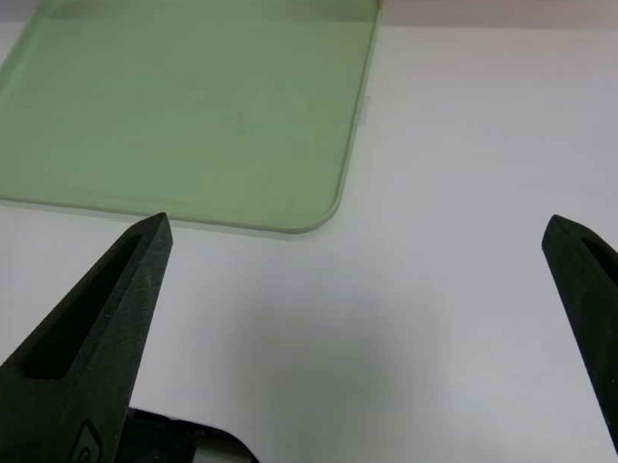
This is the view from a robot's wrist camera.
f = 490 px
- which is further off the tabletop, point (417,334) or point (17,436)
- point (17,436)
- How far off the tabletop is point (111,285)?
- approx. 241 millimeters
